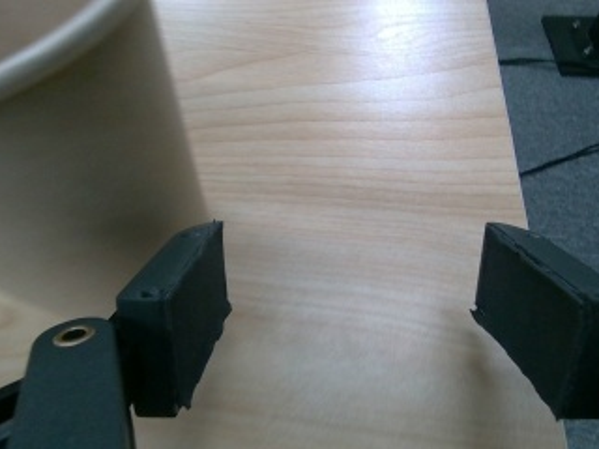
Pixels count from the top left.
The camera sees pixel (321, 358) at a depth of 0.108 m.
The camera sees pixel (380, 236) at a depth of 0.126 m.
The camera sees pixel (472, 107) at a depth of 0.154 m.
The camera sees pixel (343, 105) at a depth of 0.161 m.
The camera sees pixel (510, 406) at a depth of 0.096 m.
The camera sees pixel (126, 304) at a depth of 0.064 m.
